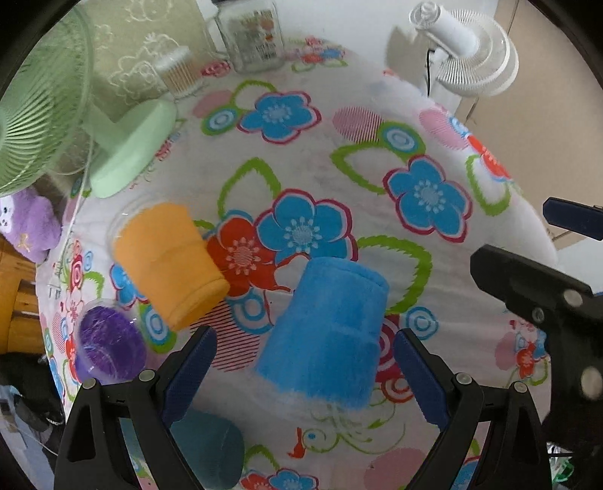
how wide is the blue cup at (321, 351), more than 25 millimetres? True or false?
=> true
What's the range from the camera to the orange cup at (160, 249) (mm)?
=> I'd say 123 millimetres.
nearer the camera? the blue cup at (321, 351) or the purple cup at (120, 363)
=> I'd say the blue cup.
